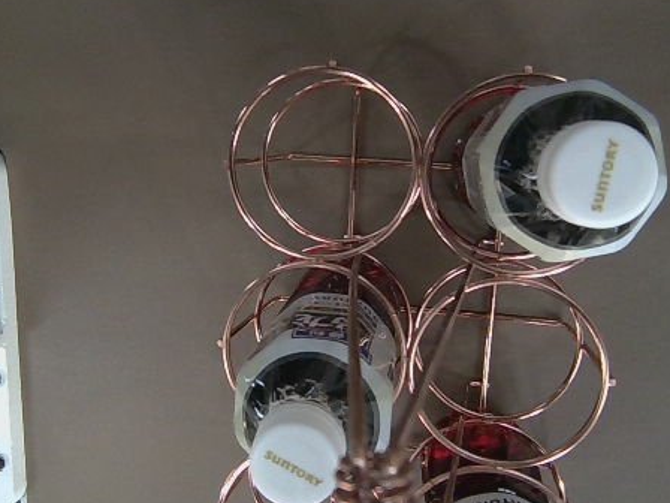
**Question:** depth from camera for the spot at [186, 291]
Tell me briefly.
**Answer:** The camera is 17.6 inches from the spot at [186, 291].

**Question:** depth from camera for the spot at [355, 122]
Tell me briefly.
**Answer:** The camera is 16.2 inches from the spot at [355, 122].

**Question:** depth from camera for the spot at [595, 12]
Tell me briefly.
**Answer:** The camera is 15.2 inches from the spot at [595, 12].

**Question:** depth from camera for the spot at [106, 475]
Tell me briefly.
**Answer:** The camera is 18.6 inches from the spot at [106, 475].

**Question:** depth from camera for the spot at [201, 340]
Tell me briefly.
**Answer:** The camera is 17.7 inches from the spot at [201, 340].

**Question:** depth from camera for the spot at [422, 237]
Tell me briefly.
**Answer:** The camera is 16.5 inches from the spot at [422, 237].

